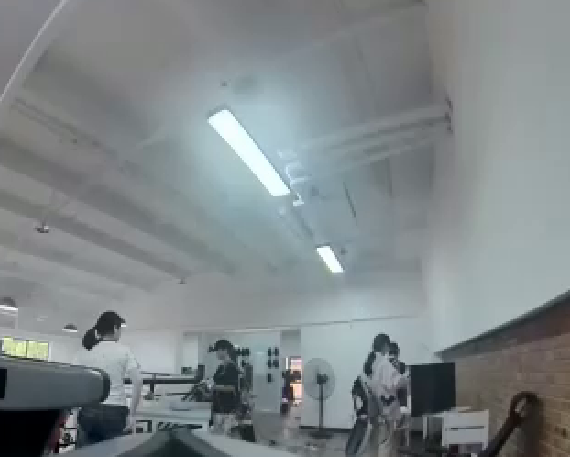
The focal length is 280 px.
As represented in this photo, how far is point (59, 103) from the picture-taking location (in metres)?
2.020

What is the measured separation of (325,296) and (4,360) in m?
5.996

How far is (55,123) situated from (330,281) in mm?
5407

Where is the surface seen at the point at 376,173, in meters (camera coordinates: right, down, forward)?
(1.021, -0.615, 3.328)

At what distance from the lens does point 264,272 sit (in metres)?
6.246

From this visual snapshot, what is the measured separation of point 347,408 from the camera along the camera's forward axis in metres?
4.725

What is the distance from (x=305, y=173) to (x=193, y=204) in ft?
6.842

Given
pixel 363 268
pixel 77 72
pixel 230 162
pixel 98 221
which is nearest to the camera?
pixel 77 72

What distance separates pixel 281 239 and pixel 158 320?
3234 millimetres

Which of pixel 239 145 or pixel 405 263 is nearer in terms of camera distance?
pixel 239 145

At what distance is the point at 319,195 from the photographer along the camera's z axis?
304.4 centimetres

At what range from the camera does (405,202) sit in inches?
150.71

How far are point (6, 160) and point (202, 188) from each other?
2.586 m

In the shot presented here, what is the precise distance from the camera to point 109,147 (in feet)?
8.659

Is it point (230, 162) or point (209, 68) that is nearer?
point (209, 68)

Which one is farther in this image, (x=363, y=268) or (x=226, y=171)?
(x=363, y=268)

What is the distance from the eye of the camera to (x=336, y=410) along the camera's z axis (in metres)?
4.743

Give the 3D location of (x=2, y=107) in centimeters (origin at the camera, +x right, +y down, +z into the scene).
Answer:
(-236.1, -134.2, 166.8)

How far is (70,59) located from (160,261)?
4.194m

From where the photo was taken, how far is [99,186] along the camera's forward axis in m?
3.295

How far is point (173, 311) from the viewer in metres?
5.660

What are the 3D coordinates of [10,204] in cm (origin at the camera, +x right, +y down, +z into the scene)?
(-392.1, -63.9, 283.9)

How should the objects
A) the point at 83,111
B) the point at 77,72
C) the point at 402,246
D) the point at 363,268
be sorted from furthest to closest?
the point at 363,268 → the point at 402,246 → the point at 83,111 → the point at 77,72
